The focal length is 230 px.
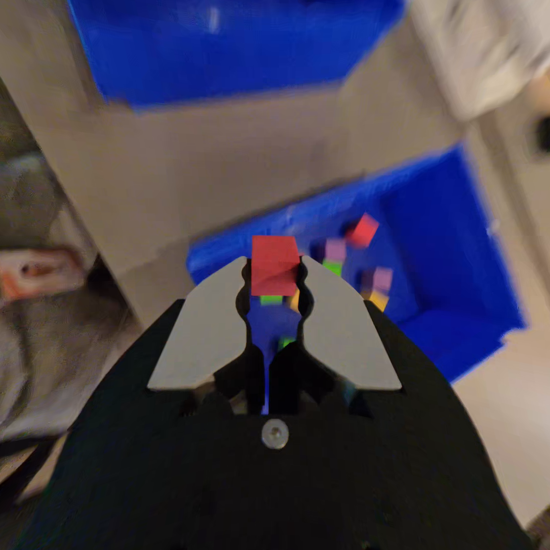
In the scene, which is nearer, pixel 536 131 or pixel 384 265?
pixel 384 265

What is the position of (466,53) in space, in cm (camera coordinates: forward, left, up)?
(35.8, -29.8, 34.4)

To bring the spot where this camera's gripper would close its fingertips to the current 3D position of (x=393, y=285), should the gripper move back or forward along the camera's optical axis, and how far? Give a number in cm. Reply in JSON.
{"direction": "forward", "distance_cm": 18.0}

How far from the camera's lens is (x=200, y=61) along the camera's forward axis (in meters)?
0.208

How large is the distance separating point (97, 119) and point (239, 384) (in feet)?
1.041

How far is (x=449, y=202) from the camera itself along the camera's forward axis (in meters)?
0.259

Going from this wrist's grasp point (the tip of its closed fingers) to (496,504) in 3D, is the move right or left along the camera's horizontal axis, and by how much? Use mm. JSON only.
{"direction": "right", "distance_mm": 42}

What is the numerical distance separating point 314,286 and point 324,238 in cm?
21.1

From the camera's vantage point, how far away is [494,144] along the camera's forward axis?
377 millimetres

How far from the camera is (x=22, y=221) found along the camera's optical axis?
32.9 centimetres

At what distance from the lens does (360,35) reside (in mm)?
231

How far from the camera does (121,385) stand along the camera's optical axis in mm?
63

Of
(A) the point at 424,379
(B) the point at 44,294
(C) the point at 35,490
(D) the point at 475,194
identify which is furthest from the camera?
(B) the point at 44,294

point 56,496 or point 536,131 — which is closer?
point 56,496

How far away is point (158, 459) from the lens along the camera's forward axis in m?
0.046

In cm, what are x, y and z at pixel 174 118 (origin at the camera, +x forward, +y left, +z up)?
(26.3, 11.4, 17.9)

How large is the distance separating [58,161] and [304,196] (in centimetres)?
26.6

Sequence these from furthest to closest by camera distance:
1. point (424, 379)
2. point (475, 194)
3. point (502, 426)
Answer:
point (502, 426)
point (475, 194)
point (424, 379)

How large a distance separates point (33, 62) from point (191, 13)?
0.574ft

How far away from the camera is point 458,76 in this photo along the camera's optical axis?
35.8 cm

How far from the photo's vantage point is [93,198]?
0.795ft

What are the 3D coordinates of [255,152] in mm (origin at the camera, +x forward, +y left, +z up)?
(284, 24, 150)

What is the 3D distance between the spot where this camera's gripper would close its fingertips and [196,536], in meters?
0.119

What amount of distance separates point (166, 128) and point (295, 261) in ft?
0.822

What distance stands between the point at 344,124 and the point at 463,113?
210 millimetres

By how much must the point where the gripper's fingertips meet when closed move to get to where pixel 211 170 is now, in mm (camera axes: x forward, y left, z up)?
(127, 75, 115)
